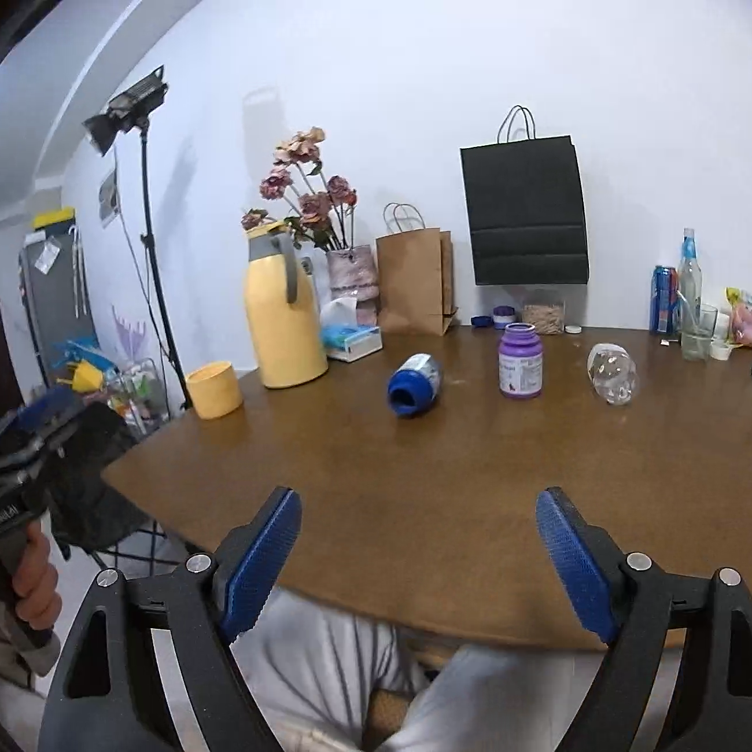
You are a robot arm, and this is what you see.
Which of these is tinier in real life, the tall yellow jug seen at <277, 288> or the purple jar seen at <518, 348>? purple jar
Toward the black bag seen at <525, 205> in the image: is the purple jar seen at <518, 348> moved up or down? up
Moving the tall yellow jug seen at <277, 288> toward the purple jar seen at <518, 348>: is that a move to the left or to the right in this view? right
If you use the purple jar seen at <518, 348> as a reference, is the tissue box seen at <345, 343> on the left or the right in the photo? left
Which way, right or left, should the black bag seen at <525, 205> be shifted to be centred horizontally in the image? left
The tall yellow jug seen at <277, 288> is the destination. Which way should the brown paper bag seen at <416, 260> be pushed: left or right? left
